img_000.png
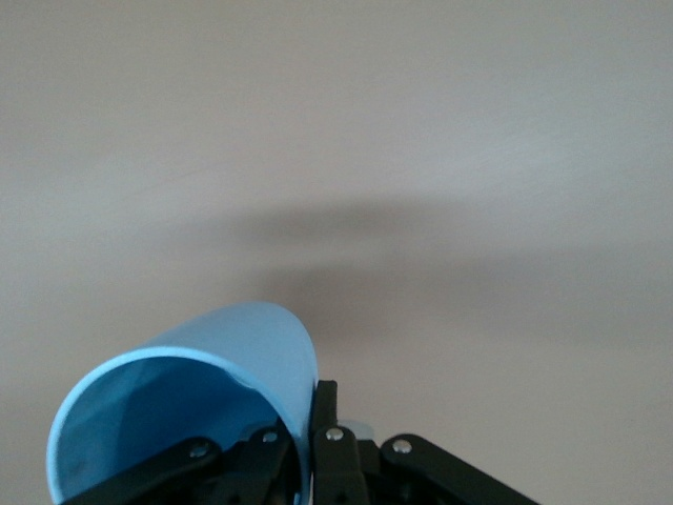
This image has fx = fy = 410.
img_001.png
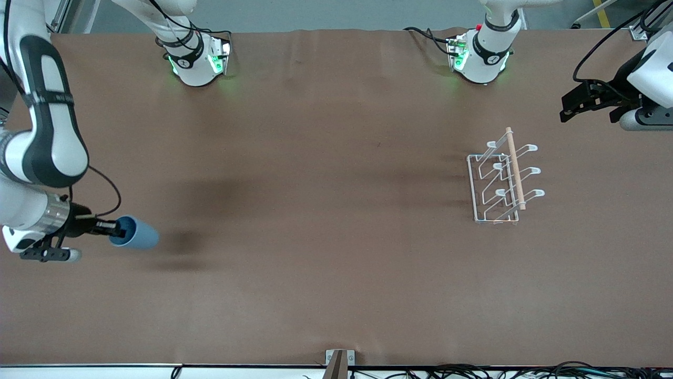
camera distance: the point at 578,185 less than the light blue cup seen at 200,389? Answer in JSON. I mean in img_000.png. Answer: {"answer": false}
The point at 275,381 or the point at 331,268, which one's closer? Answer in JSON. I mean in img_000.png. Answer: {"answer": "point at 275,381"}
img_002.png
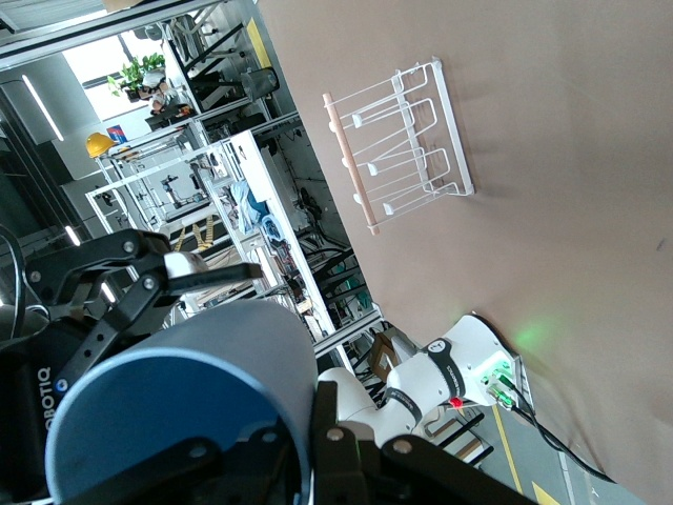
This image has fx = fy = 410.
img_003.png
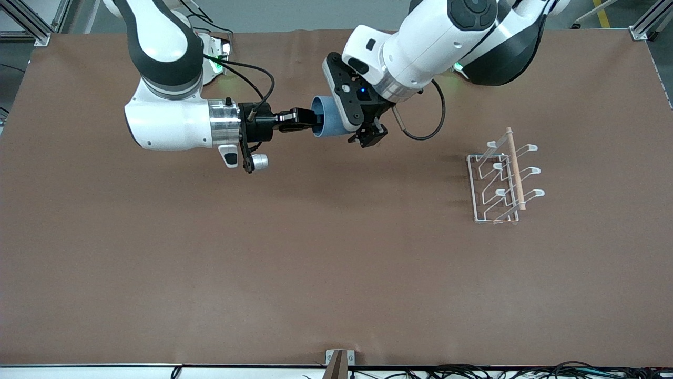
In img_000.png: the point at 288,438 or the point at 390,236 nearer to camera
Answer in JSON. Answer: {"answer": "point at 288,438"}
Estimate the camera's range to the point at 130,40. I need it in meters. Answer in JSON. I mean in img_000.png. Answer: {"answer_m": 0.364}
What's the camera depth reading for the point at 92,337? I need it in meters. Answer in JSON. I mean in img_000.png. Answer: {"answer_m": 0.420}
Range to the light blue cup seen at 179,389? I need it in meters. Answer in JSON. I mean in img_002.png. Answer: {"answer_m": 0.175}
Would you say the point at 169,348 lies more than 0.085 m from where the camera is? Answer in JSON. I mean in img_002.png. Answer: {"answer": true}
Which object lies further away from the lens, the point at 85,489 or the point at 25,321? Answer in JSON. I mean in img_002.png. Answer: {"answer": "point at 25,321"}
